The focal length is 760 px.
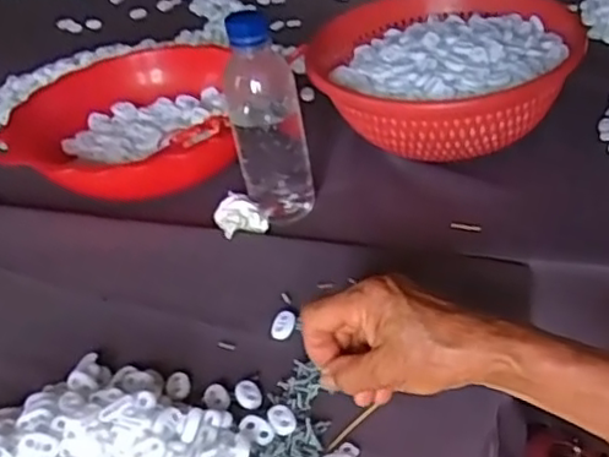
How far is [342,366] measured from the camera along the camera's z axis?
17.44 inches

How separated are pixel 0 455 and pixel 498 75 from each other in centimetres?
47.8

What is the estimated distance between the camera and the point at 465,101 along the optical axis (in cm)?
63.1

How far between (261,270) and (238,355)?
0.304 ft

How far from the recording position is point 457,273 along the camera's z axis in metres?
0.579

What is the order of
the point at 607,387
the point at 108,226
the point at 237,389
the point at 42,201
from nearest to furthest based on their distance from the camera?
the point at 607,387
the point at 237,389
the point at 108,226
the point at 42,201

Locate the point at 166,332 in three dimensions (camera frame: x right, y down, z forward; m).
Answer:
(-0.099, 0.078, 0.577)

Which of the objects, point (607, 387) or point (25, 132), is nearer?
point (607, 387)

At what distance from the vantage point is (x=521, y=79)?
25.76 inches

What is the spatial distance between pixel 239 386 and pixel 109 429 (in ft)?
0.270

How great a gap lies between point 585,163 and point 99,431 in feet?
1.548

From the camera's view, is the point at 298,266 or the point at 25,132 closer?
the point at 298,266

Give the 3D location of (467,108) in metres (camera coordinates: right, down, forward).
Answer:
(0.136, -0.100, 0.626)

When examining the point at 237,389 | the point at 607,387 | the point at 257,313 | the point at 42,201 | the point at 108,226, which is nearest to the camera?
the point at 607,387

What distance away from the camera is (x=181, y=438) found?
1.546ft

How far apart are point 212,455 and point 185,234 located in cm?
25.2

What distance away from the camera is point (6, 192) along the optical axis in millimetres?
804

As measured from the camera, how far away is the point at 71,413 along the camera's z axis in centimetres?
48.9

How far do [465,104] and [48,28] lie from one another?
787 millimetres

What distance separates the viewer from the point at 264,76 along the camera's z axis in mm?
636

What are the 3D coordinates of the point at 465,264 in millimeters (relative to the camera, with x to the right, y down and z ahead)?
(128, 28, 592)

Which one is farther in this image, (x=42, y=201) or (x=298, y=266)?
(x=42, y=201)

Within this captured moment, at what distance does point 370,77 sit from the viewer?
28.17 inches
